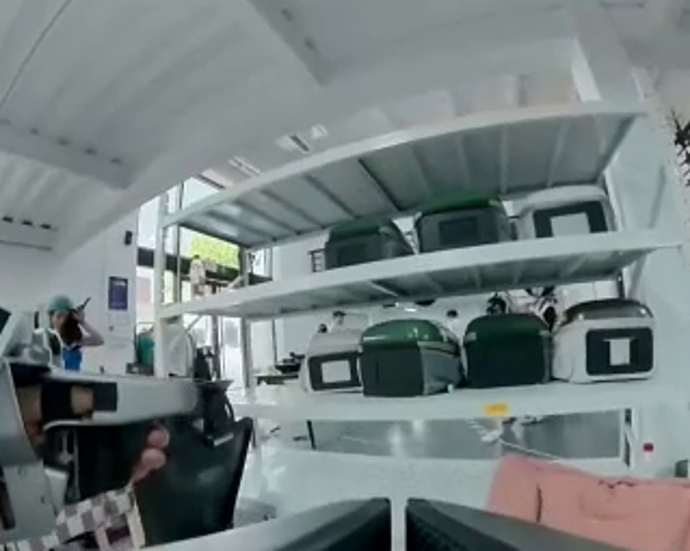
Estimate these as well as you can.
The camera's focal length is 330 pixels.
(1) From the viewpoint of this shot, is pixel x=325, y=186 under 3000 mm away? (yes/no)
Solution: Yes.
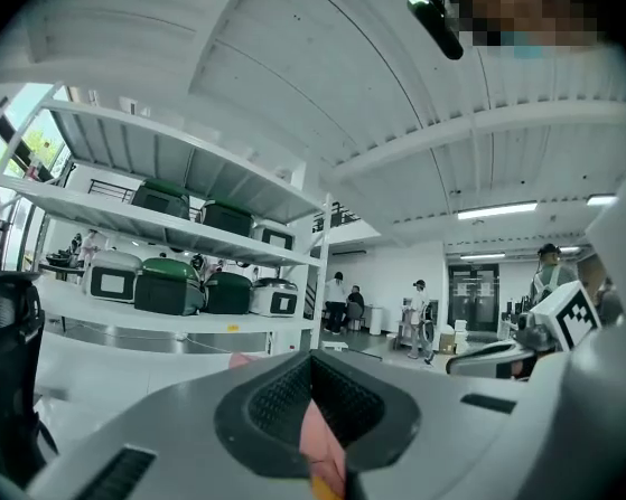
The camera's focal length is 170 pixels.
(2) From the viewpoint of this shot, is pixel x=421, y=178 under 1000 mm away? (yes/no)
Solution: No.
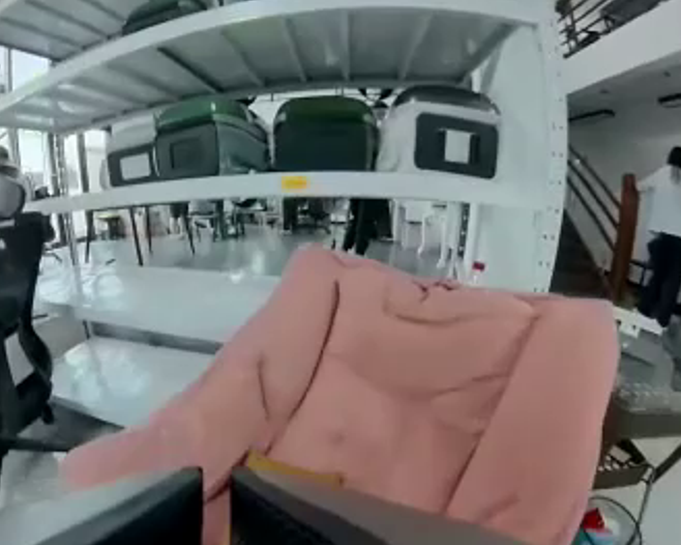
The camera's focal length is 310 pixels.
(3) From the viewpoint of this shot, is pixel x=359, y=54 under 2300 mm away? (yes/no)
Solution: Yes.
